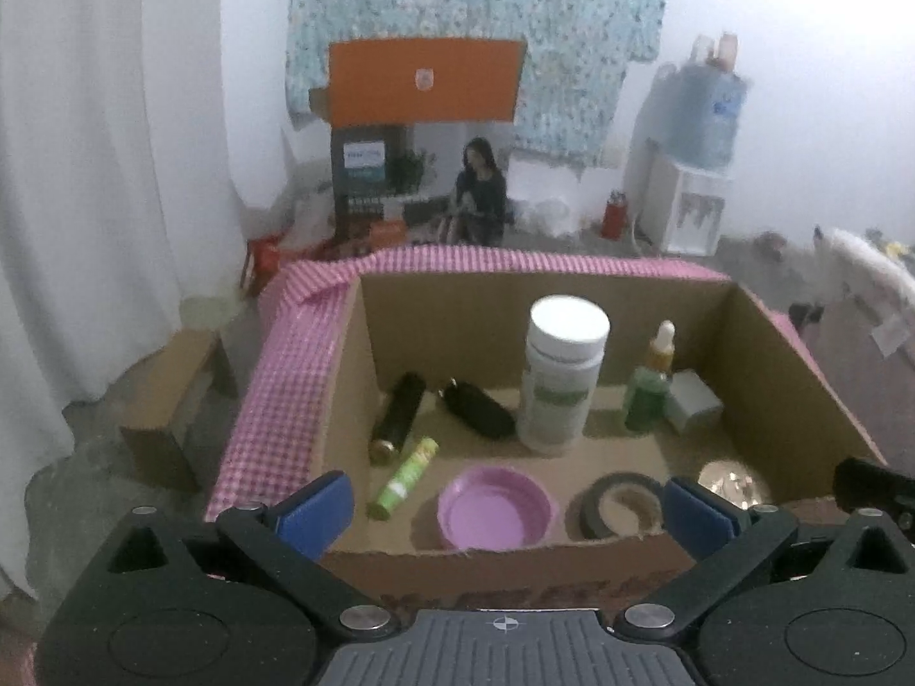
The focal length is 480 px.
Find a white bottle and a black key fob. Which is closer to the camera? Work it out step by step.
White bottle: at (568, 332), depth ~ 29.0 cm
Black key fob: at (465, 401), depth ~ 36.6 cm
Depths: 29.0 < 36.6
Closer: white bottle
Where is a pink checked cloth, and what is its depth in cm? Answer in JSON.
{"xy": [265, 464], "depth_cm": 30.9}
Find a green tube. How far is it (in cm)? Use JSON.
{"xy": [397, 488], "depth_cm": 29.7}
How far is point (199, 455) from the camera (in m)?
0.778
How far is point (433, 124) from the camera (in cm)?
98.5
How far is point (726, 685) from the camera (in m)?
0.044
